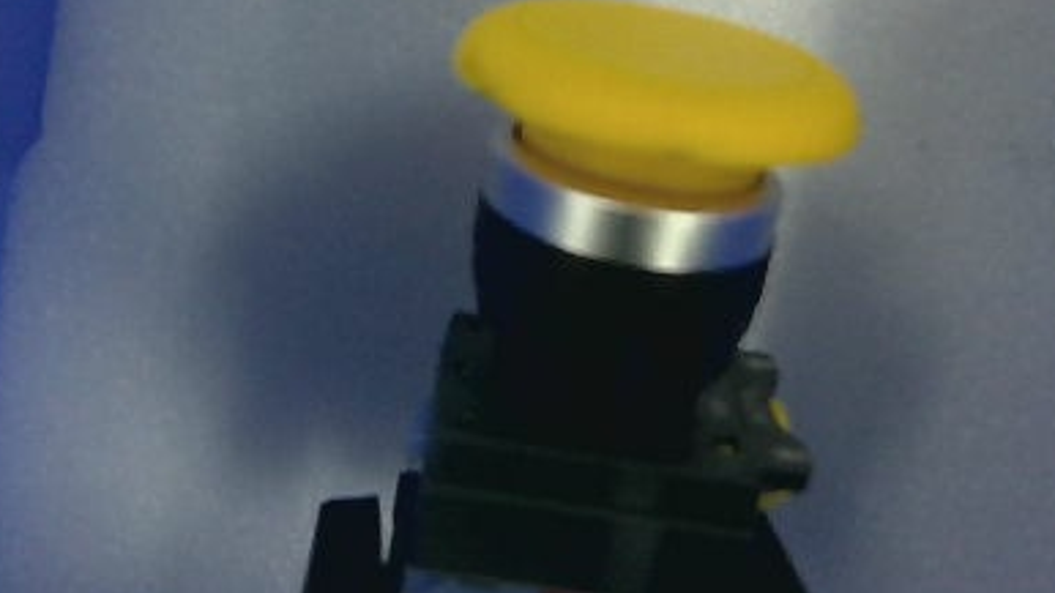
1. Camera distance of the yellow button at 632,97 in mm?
133
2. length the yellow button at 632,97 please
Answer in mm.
45
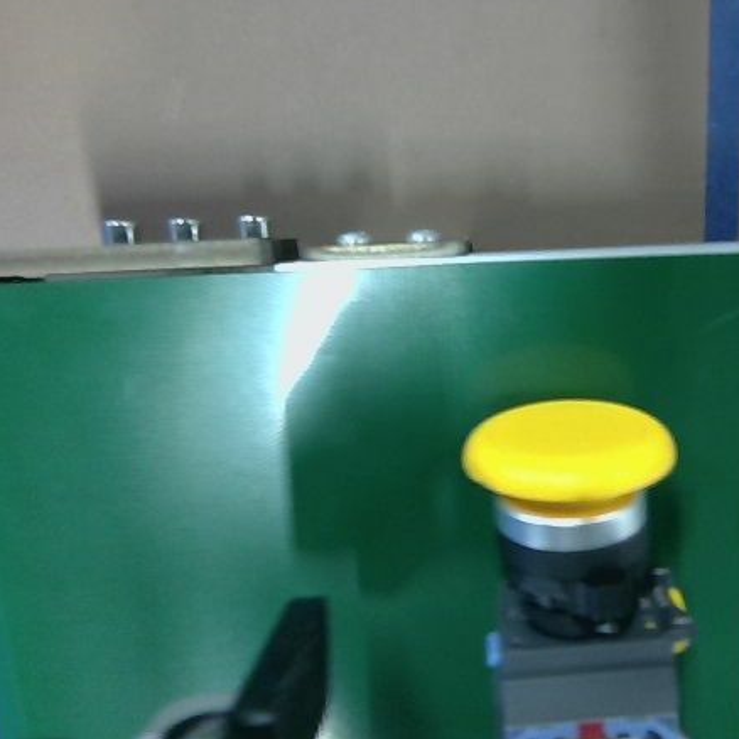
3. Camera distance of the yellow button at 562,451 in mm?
150
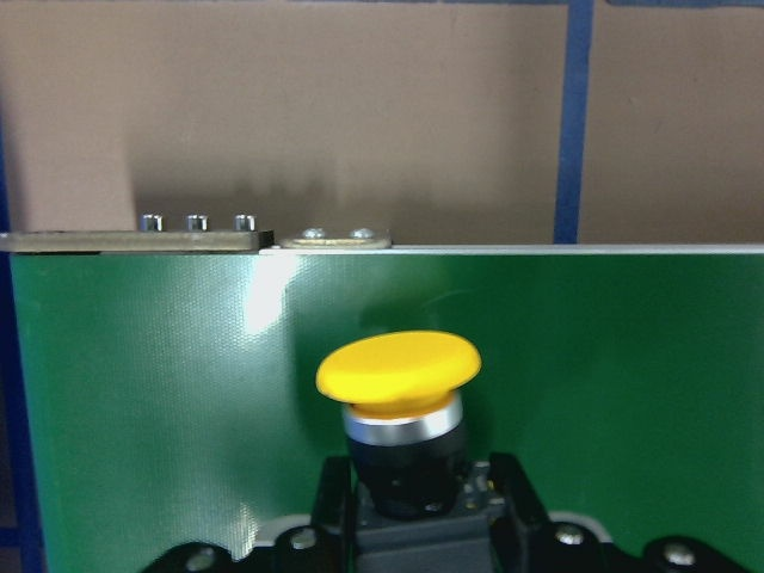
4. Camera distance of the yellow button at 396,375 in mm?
132
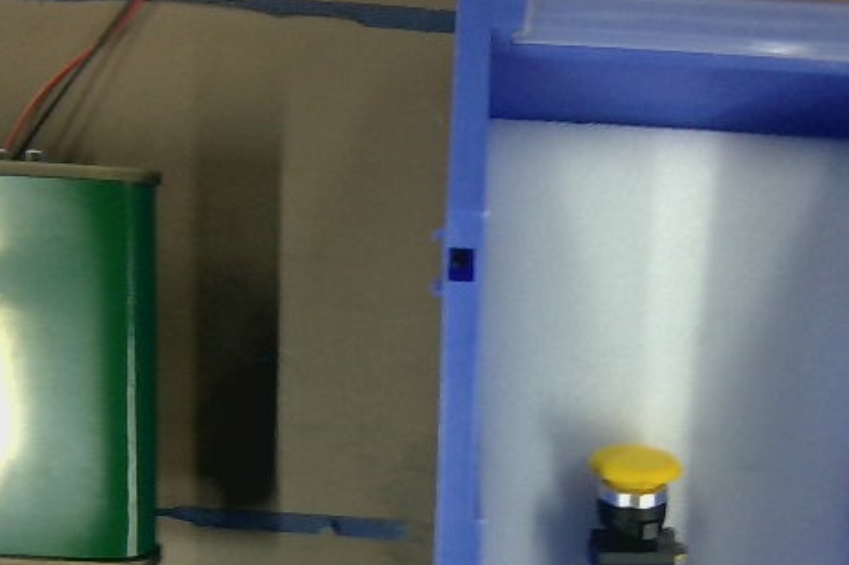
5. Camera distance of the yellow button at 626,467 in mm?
360
